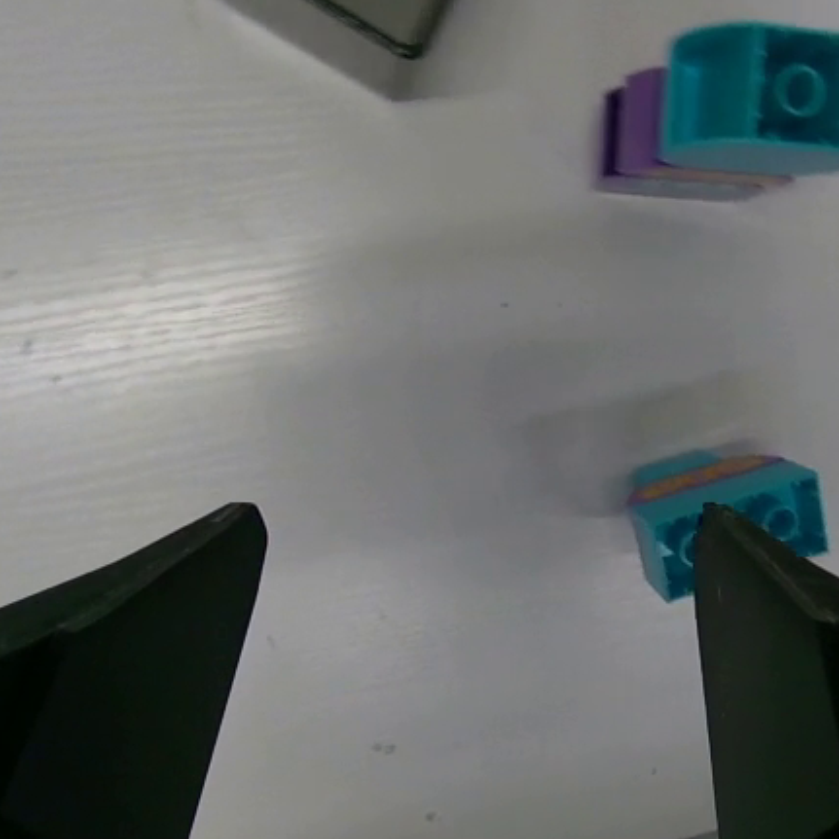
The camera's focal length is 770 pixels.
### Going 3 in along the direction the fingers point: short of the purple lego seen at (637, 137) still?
Yes.

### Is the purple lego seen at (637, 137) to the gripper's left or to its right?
right

